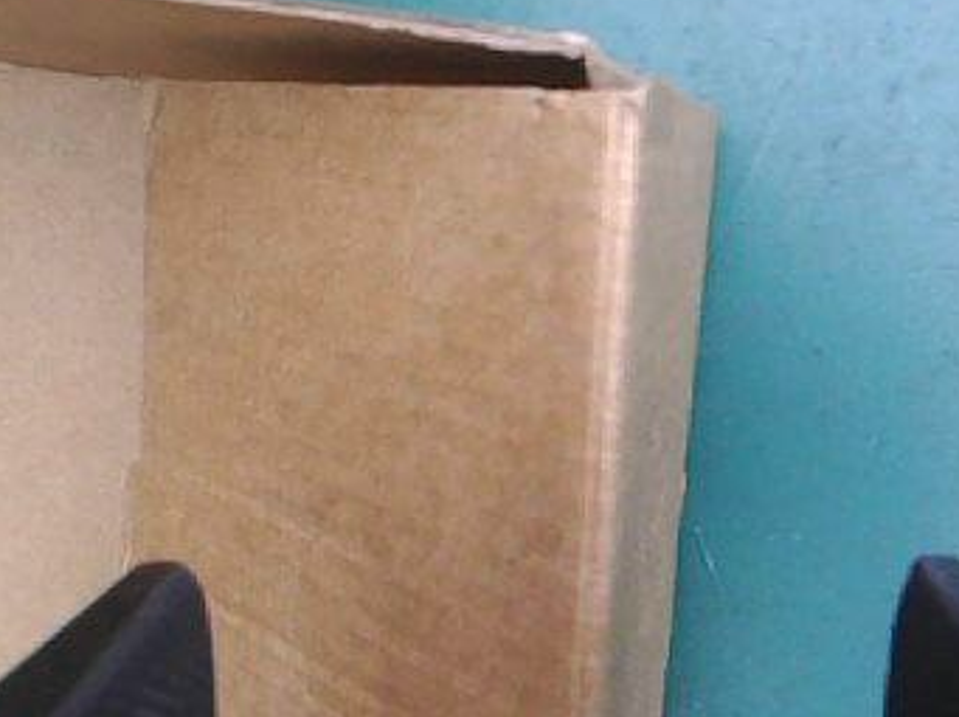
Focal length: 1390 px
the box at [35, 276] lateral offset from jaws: Left by 97 mm
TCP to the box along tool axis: 154 mm
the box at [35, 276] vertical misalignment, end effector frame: Down by 20 mm
